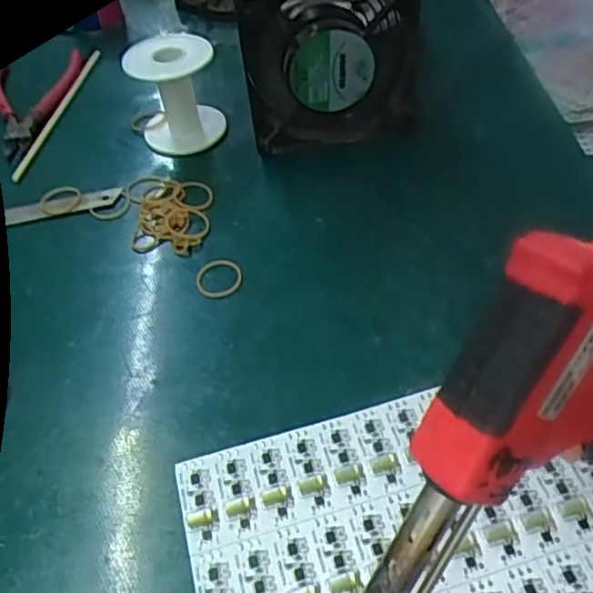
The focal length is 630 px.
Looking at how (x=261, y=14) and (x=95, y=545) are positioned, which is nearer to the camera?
(x=95, y=545)

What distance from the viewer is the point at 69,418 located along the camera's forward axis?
1.102 ft

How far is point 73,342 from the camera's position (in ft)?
1.218

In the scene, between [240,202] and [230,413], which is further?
[240,202]

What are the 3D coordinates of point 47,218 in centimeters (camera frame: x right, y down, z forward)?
(-17.5, -5.5, 44.0)

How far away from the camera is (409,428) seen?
31.7cm

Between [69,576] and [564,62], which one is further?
[564,62]

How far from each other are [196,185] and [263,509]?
247 millimetres

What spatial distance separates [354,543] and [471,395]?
12.8 centimetres

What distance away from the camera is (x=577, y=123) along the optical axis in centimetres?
91.7

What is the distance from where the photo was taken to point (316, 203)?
0.439 metres

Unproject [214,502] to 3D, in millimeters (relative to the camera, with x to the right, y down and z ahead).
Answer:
(-39, 98, 298)

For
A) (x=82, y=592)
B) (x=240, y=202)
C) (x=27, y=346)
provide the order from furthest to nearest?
(x=240, y=202) → (x=27, y=346) → (x=82, y=592)

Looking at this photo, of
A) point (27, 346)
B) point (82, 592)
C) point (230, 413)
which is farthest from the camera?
point (27, 346)

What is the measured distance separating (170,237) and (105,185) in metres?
0.081

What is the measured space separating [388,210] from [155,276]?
0.165 metres

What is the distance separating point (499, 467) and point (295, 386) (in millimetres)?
165

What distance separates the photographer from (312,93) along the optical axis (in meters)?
0.442

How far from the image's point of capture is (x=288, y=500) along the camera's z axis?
296 millimetres

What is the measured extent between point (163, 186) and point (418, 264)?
191mm

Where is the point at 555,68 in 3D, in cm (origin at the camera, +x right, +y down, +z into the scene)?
(43.0, -37.8, 104.1)

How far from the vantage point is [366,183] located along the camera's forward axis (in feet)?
1.508

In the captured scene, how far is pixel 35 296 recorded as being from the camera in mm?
395
